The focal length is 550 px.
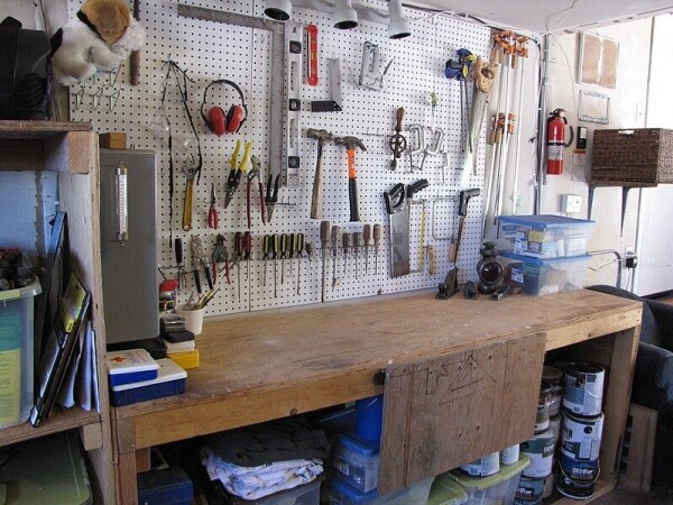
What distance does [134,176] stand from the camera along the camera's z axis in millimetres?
1237

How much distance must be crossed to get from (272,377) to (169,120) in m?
0.83

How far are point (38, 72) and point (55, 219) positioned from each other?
45 cm

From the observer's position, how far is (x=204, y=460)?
1.45 metres

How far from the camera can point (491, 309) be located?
6.73ft

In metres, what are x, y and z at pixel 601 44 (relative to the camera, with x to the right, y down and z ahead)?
(1.36, -1.06, 2.82)

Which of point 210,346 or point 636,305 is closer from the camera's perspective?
point 210,346

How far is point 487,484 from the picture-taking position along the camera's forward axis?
6.01 ft

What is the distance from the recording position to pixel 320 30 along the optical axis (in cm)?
187

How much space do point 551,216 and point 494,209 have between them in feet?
0.99

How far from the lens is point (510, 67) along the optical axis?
2438mm

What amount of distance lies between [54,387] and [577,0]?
80.7 inches

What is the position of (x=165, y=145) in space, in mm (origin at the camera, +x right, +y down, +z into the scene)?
(-507, -317, 1634)

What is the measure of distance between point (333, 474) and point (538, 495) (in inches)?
37.9

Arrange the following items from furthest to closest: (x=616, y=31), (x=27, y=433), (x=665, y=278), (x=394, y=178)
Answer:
1. (x=665, y=278)
2. (x=616, y=31)
3. (x=394, y=178)
4. (x=27, y=433)

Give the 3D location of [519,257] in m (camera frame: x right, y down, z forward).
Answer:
(0.77, 0.02, 2.32)

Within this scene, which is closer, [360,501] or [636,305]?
[360,501]

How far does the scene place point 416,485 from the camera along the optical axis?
1.66 metres

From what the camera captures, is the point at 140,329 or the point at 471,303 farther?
the point at 471,303

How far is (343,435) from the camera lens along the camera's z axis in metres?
1.62

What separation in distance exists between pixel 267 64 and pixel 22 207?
0.84 m

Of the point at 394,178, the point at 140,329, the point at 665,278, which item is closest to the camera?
the point at 140,329

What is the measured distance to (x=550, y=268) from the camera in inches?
91.4
